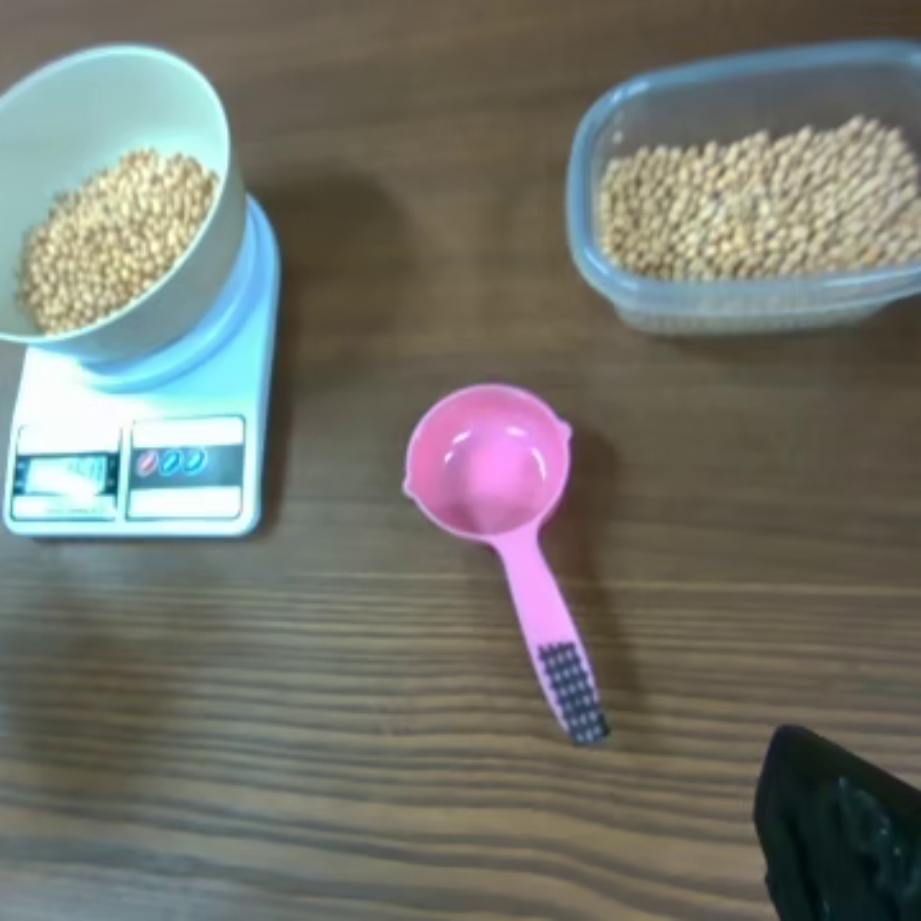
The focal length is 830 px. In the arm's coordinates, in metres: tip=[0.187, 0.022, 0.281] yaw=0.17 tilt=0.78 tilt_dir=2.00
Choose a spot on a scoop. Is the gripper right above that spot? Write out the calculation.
Scoop: pixel (484, 484)
Spot straight below the gripper: (525, 743)
Error right in the picture ≈ -0.012 m
Error up in the picture ≈ 0.118 m
Picture right, in the arm's axes = (cos(yaw), sin(yaw)) = (cos(0.17), sin(0.17)) = (0.986, 0.169)
Picture up, in the arm's axes = (-sin(yaw), cos(yaw)) = (-0.169, 0.986)
Move = error right × picture right + error up × picture up = -0.012 × (0.986, 0.169) + 0.118 × (-0.169, 0.986) = (-0.032, 0.114) m
New position = tip + move = (0.187, 0.022) + (-0.032, 0.114) = (0.155, 0.136) m
Length of the move = √((-0.032)² + 0.114²) = 0.118 m
Lined up (within 0.02 m)? 0.118 ≥ 0.02, so no
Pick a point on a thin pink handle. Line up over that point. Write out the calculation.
Thin pink handle: pixel (541, 610)
Spot straight below the gripper: (525, 743)
Error right in the picture ≈ 0.011 m
Error up in the picture ≈ 0.055 m
Picture right, in the arm's axes = (cos(yaw), sin(yaw)) = (cos(0.17), sin(0.17)) = (0.986, 0.169)
Picture up, in the arm's axes = (-sin(yaw), cos(yaw)) = (-0.169, 0.986)
Move = error right × picture right + error up × picture up = 0.011 × (0.986, 0.169) + 0.055 × (-0.169, 0.986) = (0.002, 0.056) m
New position = tip + move = (0.187, 0.022) + (0.002, 0.056) = (0.189, 0.078) m
Length of the move = √(0.002² + 0.056²) = 0.056 m
Lined up to begin with (within 0.02 m)? 0.056 ≥ 0.02, so no
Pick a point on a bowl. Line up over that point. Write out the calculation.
Bowl: pixel (781, 90)
Spot straight below the gripper: (525, 743)
Error right in the picture ≈ 0.132 m
Error up in the picture ≈ 0.275 m
Picture right, in the arm's axes = (cos(yaw), sin(yaw)) = (cos(0.17), sin(0.17)) = (0.986, 0.169)
Picture up, in the arm's axes = (-sin(yaw), cos(yaw)) = (-0.169, 0.986)
Move = error right × picture right + error up × picture up = 0.132 × (0.986, 0.169) + 0.275 × (-0.169, 0.986) = (0.084, 0.293) m
New position = tip + move = (0.187, 0.022) + (0.084, 0.293) = (0.271, 0.315) m
Length of the move = √(0.084² + 0.293²) = 0.305 m
Lined up to begin with (within 0.02 m)? 0.305 ≥ 0.02, so no
